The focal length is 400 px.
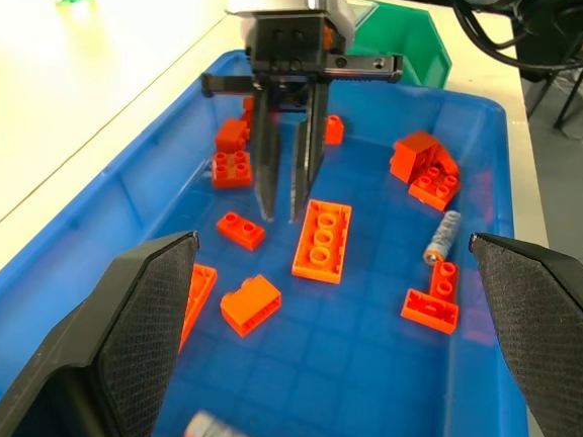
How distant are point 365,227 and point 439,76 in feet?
0.599

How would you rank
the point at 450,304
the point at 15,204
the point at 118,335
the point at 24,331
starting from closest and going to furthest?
the point at 118,335 → the point at 24,331 → the point at 450,304 → the point at 15,204

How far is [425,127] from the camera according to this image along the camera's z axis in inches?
12.63

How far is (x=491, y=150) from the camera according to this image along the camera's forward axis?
0.849ft

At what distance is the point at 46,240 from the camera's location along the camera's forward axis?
0.631ft

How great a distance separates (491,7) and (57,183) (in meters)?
0.362

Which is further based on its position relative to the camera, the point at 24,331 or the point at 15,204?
the point at 15,204

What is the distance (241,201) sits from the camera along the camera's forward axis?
0.296 metres

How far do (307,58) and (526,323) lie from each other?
16.4 cm

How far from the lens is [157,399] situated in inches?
2.88

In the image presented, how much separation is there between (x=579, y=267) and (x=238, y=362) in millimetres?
180

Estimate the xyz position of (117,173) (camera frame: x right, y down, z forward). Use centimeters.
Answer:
(-10.0, -2.6, 23.2)

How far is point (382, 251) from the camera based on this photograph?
26.8 centimetres

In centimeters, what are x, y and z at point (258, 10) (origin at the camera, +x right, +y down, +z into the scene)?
(-1.5, -9.8, 18.6)

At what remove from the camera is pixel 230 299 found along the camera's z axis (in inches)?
9.05

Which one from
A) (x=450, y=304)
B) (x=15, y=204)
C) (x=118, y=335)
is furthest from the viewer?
(x=15, y=204)

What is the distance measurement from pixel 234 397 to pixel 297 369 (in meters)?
0.035

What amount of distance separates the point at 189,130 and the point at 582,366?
0.280 m

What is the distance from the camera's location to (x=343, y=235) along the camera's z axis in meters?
0.260

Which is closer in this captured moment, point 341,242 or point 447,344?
point 447,344

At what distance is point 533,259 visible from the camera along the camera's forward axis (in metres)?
0.075

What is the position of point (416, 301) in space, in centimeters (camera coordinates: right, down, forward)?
(7.3, 4.9, 23.3)

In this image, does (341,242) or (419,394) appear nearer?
(419,394)
